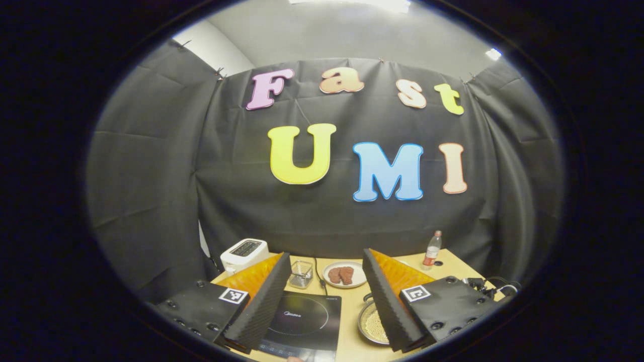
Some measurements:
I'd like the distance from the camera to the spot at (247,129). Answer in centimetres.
82.7 cm

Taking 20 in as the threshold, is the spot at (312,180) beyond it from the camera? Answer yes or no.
yes

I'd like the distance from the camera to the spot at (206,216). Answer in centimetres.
84.4 cm

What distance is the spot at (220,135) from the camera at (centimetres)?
83.2 cm

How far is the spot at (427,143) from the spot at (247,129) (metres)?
1.042 m

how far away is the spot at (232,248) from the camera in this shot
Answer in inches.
22.2 in

